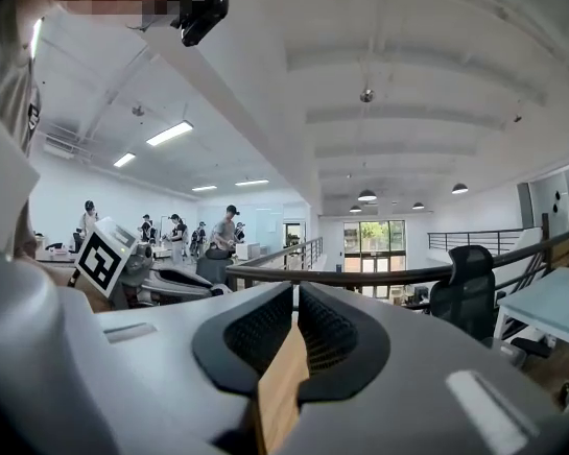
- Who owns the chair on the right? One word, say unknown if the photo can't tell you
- Unknown
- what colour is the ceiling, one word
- White
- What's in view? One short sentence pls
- Gripper jaws, a square black-and-white marker, railings, a mesh-backed chair, a table, ceiling lights, windows and several people.
- How far away from the viewer does the black railing located at (x=405, y=277) sit? In m, please.
- ~0.76 meters
